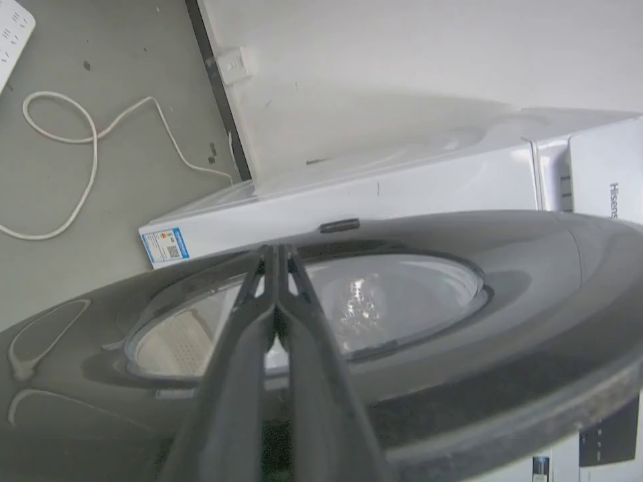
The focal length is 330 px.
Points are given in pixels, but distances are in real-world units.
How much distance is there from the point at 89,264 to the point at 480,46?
1.061 meters

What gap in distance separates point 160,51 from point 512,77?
0.938 meters

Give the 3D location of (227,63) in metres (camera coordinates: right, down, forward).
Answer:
(-0.325, -0.617, 1.083)

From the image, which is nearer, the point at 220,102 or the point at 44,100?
the point at 44,100

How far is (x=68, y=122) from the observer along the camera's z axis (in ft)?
1.879

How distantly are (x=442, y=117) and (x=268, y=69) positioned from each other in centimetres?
56.8

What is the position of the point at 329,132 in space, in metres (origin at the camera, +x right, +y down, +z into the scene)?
(0.023, -0.345, 1.045)

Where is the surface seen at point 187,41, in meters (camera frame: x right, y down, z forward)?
(-0.411, -0.619, 0.945)

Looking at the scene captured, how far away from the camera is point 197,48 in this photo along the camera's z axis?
990 mm

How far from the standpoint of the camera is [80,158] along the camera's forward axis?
586mm

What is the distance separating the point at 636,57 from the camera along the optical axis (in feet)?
2.455

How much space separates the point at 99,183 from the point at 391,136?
78.7 cm

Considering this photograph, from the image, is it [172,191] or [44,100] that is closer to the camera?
[44,100]

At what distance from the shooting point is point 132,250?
0.672 m

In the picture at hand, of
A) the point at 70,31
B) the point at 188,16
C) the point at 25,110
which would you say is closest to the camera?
the point at 25,110

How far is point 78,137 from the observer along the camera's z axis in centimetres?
58.6

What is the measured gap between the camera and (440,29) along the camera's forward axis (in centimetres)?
88.3

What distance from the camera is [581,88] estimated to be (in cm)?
82.9

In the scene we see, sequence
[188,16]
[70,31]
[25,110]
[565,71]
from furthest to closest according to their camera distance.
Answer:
[188,16] → [565,71] → [70,31] → [25,110]

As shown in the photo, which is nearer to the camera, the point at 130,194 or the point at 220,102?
the point at 130,194

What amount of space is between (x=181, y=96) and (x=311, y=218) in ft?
2.033

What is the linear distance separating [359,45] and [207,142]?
535mm

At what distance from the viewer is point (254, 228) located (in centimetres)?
61.7
